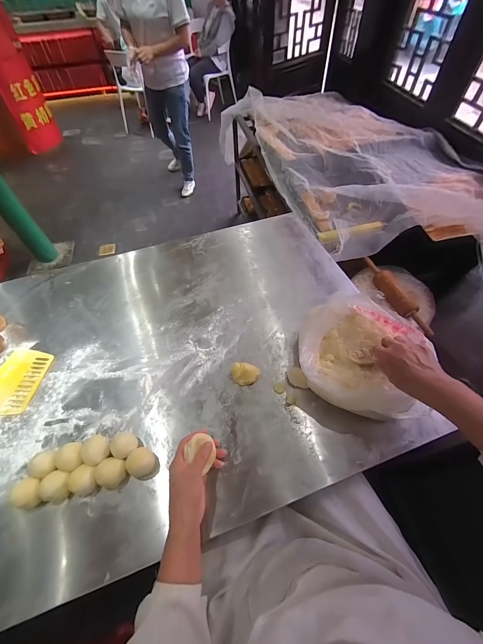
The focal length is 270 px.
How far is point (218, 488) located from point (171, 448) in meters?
0.117

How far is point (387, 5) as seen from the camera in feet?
4.454

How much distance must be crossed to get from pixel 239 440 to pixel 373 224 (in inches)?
33.36

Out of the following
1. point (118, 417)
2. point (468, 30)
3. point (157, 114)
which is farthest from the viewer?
point (157, 114)

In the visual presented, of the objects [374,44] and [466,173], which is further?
[374,44]

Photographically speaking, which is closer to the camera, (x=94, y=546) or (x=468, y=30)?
(x=94, y=546)

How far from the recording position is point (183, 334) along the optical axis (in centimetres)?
69.3

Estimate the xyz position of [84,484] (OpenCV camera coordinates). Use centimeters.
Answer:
(-27.6, 28.7, 47.6)

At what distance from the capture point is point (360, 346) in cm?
60.3

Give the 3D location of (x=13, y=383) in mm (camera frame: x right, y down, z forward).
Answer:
(-523, 142, 621)

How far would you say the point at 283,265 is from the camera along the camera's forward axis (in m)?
0.815

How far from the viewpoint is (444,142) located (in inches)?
44.84

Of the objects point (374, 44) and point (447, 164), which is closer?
point (447, 164)

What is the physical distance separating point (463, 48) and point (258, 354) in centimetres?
147.0

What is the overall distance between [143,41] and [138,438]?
2367mm

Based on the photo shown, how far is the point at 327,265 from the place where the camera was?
81.4 cm

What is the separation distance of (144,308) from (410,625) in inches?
28.40

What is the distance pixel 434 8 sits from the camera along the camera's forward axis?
1.139 meters

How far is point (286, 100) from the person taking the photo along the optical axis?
158.3 centimetres

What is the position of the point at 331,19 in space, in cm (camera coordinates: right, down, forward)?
(59.1, -198.5, 177.3)

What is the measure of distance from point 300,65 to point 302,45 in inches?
3.90

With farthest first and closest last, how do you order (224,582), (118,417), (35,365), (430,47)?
1. (430,47)
2. (35,365)
3. (118,417)
4. (224,582)

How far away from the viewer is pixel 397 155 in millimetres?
1184
